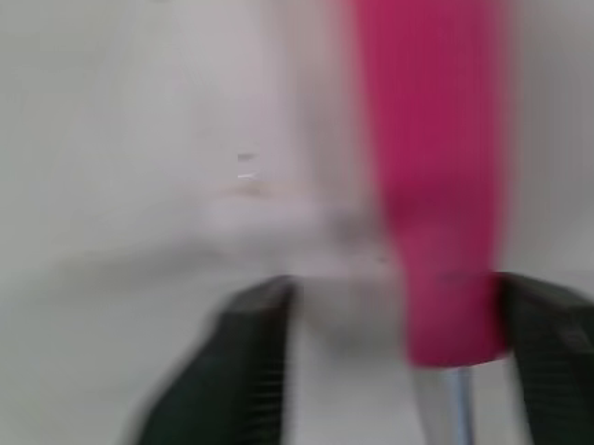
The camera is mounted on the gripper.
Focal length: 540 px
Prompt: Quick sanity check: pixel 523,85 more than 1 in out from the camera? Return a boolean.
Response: True

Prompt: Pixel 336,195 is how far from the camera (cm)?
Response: Approximately 8.9 cm.

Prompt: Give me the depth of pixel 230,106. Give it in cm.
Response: Approximately 8.5 cm.

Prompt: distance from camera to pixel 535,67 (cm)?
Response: Approximately 7.7 cm.

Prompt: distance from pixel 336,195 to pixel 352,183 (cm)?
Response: Approximately 0.4 cm.

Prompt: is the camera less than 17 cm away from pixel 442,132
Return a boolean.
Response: True

